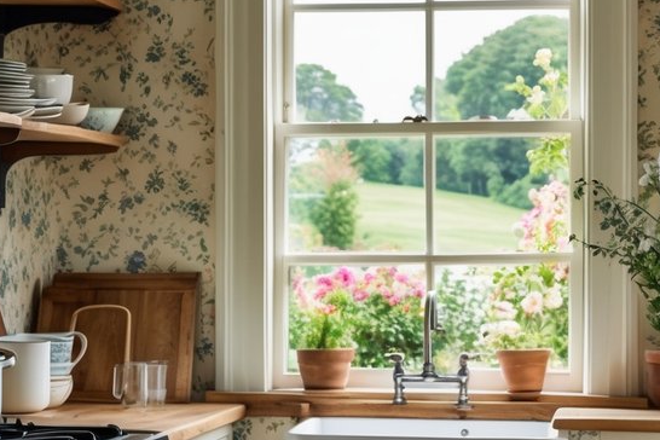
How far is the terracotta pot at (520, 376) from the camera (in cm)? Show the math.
Endpoints: (496, 359), (550, 359)
Actual size ≈ 13.8 cm
Size in pixels = 550 − 496 = 54 px
Focal length ≈ 1570 px
Depth = focal length × actual size / size in pixels = 1570 × 13.8 / 54 = 401.2 cm
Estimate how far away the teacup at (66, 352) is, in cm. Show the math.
Endpoints: (65, 331), (65, 377)
Actual size ≈ 11.0 cm
Size in pixels = 377 − 331 = 46 px
Depth = focal length × actual size / size in pixels = 1570 × 11.0 / 46 = 375.4 cm
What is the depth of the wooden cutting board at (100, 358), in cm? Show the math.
Endpoints: (98, 303), (103, 403)
Actual size ≈ 26.8 cm
Size in pixels = √((103 − 98)² + (403 − 303)²) = 100 px
Depth = focal length × actual size / size in pixels = 1570 × 26.8 / 100 = 420.8 cm
